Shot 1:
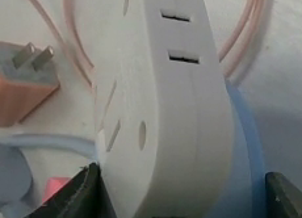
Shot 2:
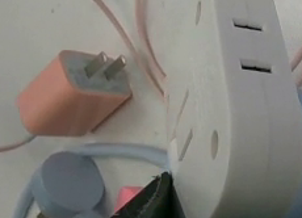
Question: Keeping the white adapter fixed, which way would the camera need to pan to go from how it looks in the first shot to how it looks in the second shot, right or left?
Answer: left

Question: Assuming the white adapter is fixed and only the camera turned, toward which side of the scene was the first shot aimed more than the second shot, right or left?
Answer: right

